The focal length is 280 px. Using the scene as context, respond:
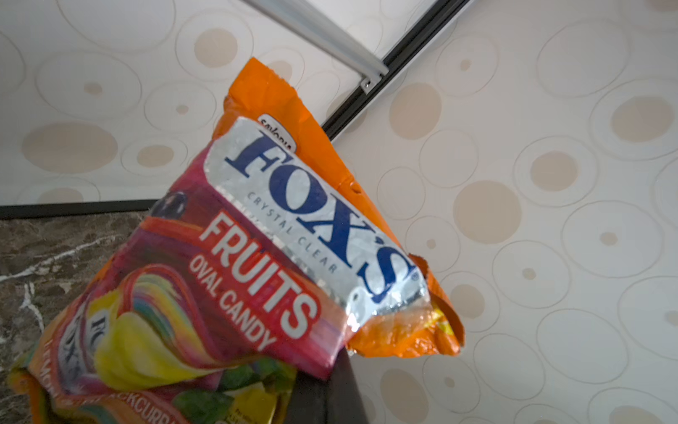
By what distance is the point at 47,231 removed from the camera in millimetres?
389

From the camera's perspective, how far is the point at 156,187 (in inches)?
21.21

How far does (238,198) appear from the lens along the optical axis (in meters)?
0.082

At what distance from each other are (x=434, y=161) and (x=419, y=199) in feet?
0.245

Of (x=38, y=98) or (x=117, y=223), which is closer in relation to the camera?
(x=38, y=98)

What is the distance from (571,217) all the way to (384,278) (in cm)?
50.1

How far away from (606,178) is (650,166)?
0.144ft

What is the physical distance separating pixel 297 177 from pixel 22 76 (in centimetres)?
40.2

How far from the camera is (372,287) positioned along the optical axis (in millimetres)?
78

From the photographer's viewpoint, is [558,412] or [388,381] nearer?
[558,412]

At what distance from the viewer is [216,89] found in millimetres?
420

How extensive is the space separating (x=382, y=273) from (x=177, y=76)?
41.8cm

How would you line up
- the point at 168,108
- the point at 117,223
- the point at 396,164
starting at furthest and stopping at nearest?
the point at 396,164 → the point at 117,223 → the point at 168,108

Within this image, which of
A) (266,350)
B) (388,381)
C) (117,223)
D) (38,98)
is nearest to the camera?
(266,350)

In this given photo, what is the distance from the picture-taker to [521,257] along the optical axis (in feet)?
1.610

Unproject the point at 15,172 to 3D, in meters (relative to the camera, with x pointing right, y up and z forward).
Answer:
(-0.449, 0.052, 0.360)

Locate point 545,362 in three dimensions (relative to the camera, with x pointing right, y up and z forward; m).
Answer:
(0.327, -0.223, 0.483)

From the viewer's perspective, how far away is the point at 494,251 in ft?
1.684

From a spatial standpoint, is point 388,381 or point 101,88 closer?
point 101,88

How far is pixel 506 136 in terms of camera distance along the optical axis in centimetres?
48.8

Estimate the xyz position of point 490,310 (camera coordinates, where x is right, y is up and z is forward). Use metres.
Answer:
(0.264, -0.161, 0.524)

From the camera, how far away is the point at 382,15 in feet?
1.516

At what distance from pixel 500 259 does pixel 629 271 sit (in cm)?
15.3
